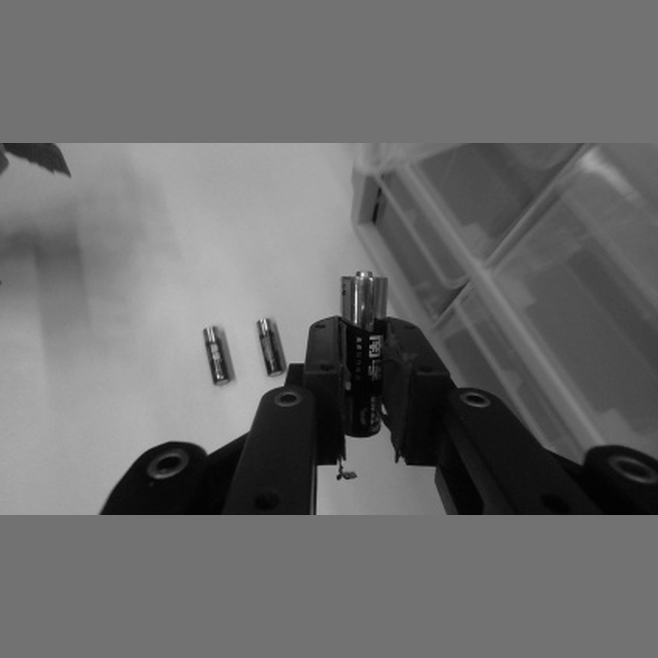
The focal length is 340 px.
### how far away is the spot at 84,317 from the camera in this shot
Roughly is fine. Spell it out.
thirty centimetres

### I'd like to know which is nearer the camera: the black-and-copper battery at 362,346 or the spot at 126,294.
the black-and-copper battery at 362,346

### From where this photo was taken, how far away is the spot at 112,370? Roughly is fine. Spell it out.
twenty-eight centimetres

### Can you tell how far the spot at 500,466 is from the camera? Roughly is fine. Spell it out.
five centimetres

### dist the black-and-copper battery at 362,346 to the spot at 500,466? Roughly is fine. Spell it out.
five centimetres

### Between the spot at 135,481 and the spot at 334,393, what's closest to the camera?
the spot at 135,481

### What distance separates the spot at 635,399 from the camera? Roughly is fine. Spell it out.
fourteen centimetres

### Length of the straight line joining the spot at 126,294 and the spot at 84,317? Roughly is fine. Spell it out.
four centimetres

